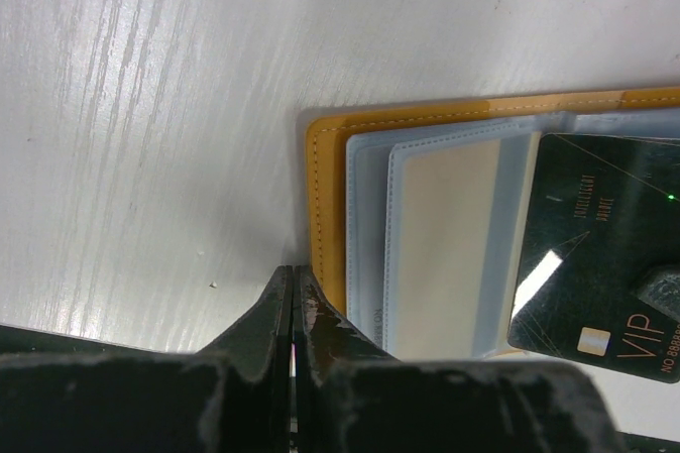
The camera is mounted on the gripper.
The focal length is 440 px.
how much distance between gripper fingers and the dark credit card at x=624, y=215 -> 10.5 cm.
